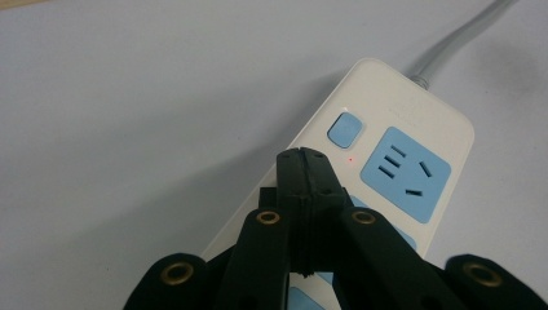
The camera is 14 centimetres above the table.
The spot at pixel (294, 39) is 0 centimetres above the table.
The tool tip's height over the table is 3 centimetres.
